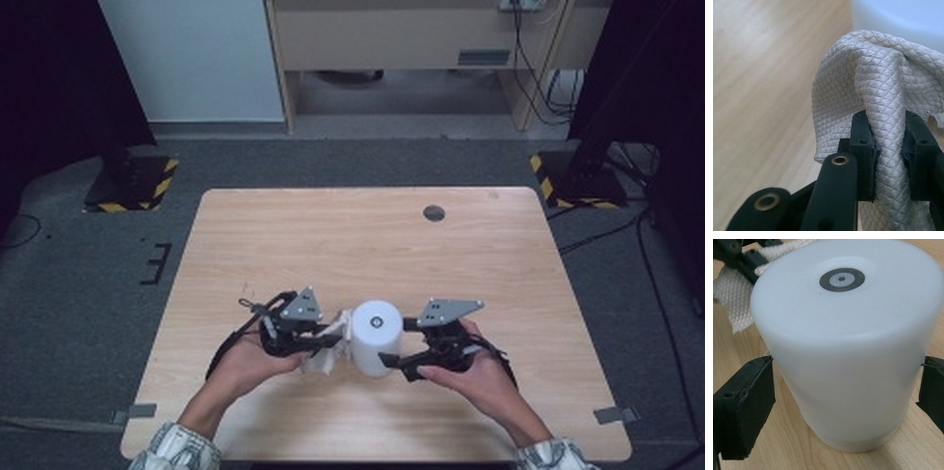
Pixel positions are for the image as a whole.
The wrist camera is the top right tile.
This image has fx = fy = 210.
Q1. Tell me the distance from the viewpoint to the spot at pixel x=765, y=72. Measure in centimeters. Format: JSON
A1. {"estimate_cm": 24.1}

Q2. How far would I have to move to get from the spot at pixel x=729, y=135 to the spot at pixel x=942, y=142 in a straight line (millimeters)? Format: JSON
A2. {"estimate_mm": 197}

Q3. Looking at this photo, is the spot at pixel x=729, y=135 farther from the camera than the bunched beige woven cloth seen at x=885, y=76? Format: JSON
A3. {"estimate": true}

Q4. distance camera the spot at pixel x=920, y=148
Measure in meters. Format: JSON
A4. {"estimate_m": 0.070}

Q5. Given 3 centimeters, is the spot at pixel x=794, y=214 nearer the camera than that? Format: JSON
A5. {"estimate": false}

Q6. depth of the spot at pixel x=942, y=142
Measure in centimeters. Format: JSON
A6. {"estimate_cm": 17.4}

